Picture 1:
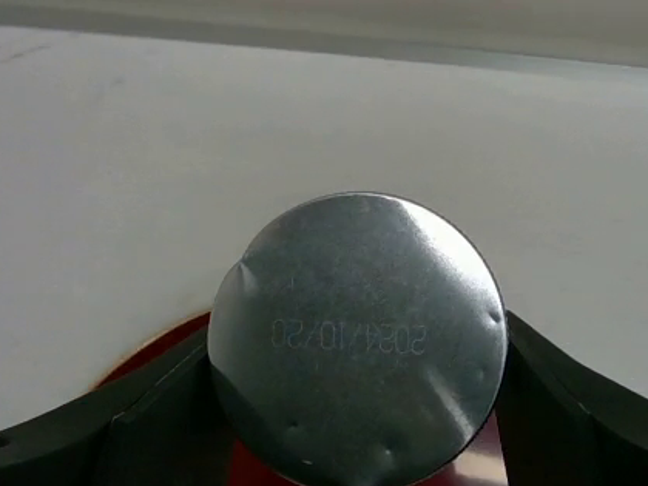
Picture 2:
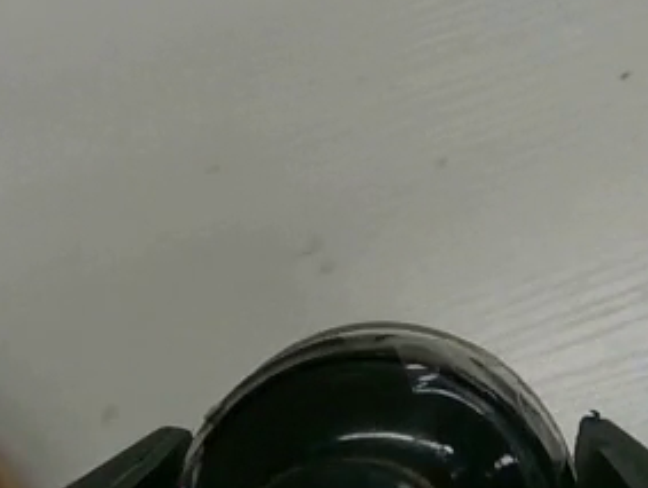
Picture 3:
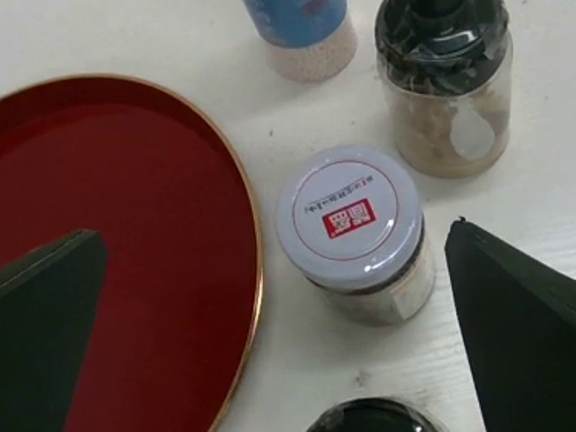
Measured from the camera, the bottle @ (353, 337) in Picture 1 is 12cm away.
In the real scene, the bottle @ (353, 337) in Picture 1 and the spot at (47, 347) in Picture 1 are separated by 34cm, point to point.
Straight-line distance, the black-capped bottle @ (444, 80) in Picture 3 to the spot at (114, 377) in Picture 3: 24cm.
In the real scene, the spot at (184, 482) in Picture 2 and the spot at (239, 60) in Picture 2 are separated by 20cm, point to point.
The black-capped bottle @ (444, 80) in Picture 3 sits 26cm from the camera.
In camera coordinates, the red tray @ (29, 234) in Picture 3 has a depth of 40cm.
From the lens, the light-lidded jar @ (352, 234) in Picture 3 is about 25cm away.
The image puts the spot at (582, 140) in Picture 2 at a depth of 26cm.
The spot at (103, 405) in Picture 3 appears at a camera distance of 35cm.
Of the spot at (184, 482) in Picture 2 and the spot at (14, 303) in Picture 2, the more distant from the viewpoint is the spot at (14, 303) in Picture 2.
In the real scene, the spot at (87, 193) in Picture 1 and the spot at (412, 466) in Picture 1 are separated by 40cm, point to point.
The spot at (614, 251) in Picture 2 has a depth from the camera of 25cm.
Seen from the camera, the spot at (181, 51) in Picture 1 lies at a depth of 50cm.
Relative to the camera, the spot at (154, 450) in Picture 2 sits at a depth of 13cm.
